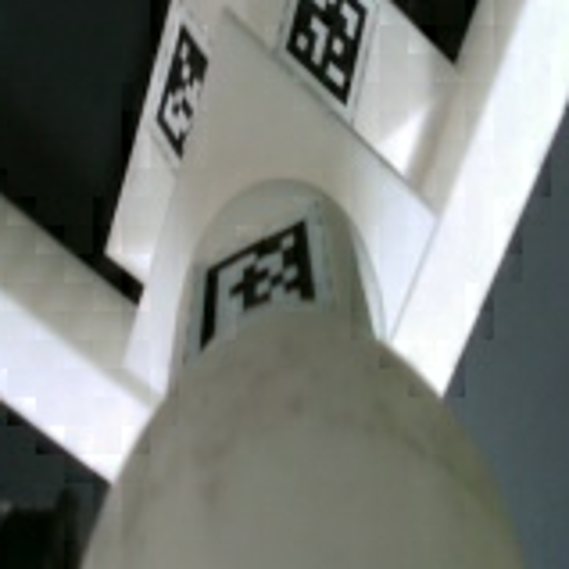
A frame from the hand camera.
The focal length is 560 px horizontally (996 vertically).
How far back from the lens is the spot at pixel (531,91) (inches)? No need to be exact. 6 inches
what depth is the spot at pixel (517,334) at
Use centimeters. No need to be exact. 21 centimeters
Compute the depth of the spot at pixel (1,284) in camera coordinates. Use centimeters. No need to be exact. 17 centimeters
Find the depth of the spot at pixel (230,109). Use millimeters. 125 millimeters
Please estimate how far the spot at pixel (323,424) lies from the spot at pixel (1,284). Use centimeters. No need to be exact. 14 centimeters
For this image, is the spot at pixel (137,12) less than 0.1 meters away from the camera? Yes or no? No
